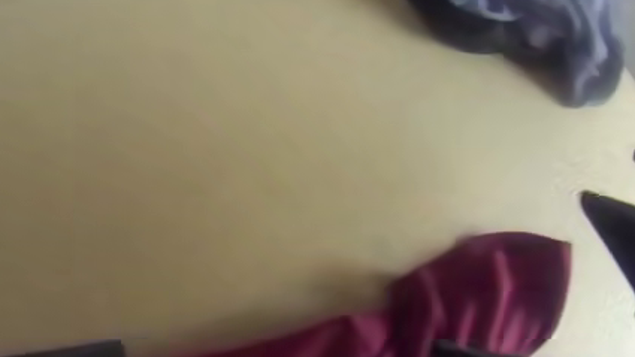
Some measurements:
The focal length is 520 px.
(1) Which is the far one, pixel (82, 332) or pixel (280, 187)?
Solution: Pixel (280, 187).
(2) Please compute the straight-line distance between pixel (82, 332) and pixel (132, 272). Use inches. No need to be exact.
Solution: 2 inches.
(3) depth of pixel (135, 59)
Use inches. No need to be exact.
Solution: 13 inches.
